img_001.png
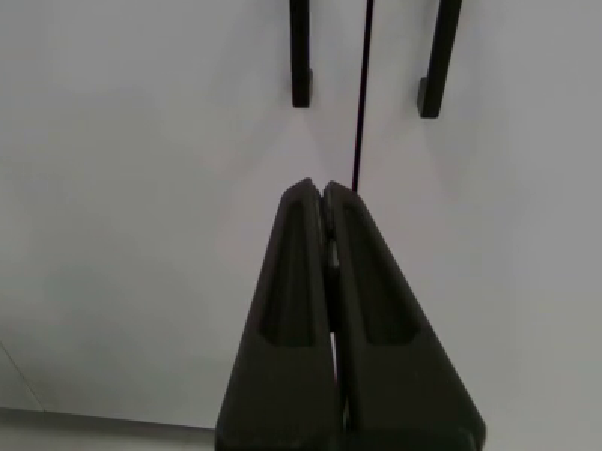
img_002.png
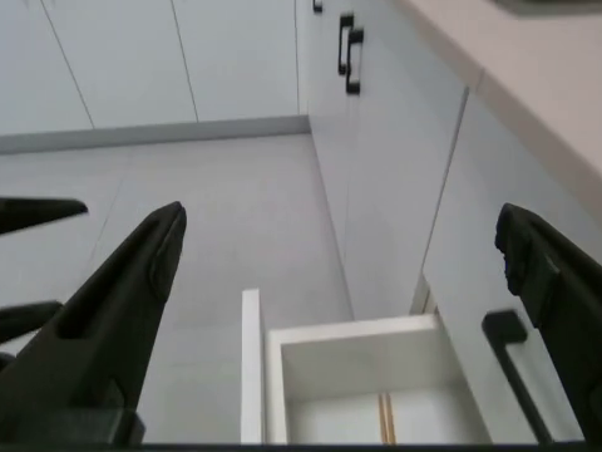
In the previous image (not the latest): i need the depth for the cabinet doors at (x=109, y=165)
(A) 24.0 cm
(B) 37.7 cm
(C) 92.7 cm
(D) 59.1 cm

(B)

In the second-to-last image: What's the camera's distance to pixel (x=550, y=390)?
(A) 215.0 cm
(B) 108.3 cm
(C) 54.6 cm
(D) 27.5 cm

(C)

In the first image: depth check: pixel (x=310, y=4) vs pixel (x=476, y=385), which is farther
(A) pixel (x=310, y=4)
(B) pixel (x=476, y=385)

(B)

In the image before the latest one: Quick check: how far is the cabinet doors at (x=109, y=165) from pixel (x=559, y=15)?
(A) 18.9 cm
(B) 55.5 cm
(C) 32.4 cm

(C)

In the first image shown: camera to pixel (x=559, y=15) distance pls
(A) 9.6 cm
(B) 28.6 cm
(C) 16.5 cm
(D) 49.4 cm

(B)

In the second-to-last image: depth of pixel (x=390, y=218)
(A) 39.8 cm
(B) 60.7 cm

(A)

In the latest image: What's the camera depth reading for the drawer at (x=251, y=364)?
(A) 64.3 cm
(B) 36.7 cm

(B)

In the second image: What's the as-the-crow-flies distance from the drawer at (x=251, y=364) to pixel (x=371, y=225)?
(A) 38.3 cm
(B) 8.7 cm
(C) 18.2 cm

(A)

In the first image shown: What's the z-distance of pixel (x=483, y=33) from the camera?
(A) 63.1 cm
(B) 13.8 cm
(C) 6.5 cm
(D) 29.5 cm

(D)

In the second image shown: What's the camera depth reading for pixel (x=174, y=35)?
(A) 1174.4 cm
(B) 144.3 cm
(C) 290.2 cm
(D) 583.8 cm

(B)

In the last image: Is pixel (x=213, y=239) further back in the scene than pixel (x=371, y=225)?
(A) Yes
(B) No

(A)

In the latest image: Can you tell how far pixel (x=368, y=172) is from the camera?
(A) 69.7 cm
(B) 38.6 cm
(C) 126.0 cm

(A)

